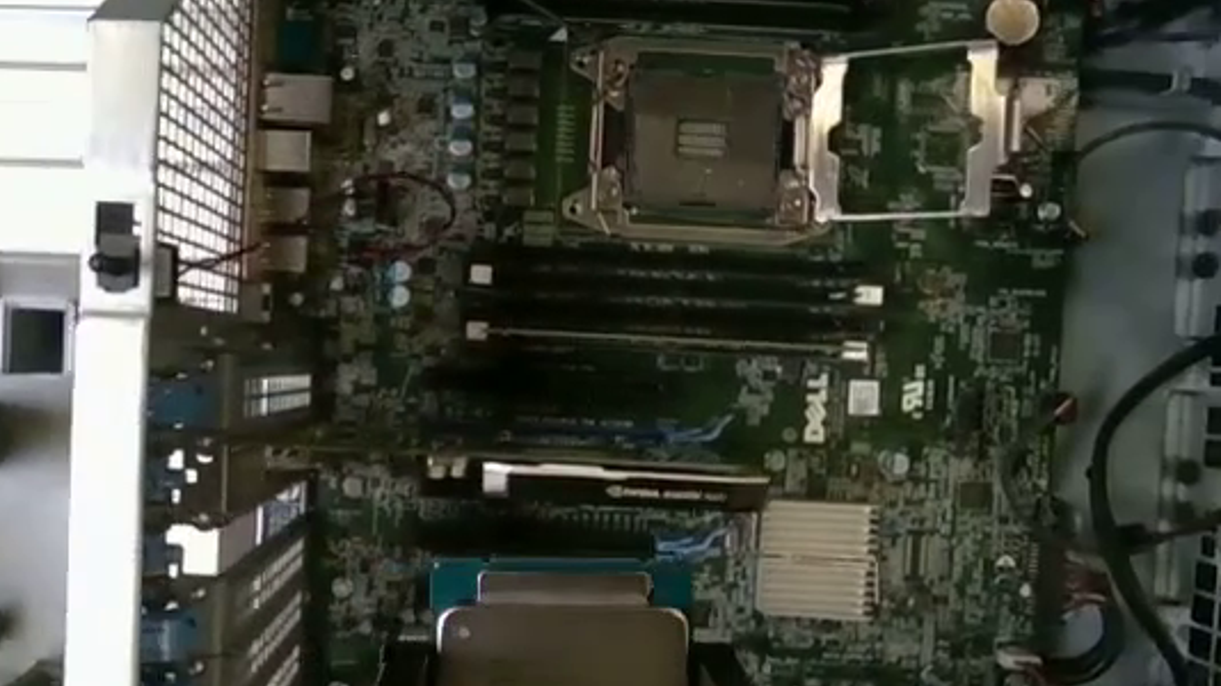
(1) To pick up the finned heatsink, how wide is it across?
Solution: 0.045 meters
